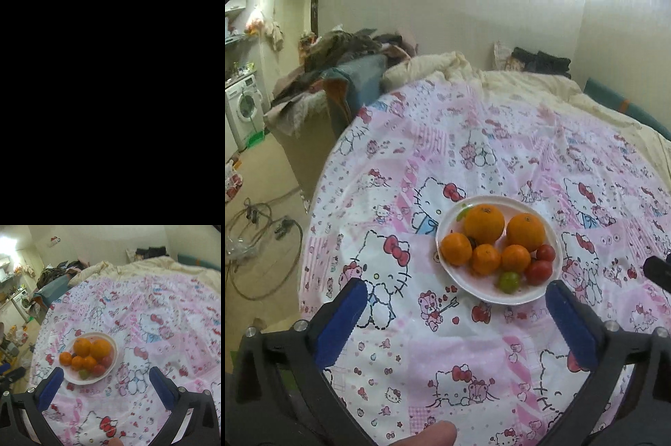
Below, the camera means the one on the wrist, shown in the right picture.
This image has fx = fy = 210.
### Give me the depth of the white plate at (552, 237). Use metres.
~0.322 metres

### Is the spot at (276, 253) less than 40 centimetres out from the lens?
no

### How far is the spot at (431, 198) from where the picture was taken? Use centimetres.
~37.0 centimetres

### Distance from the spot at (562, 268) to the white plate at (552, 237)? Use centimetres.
~5.6 centimetres

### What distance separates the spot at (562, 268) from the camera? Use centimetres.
~29.7 centimetres

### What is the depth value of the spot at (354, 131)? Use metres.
~0.397 metres

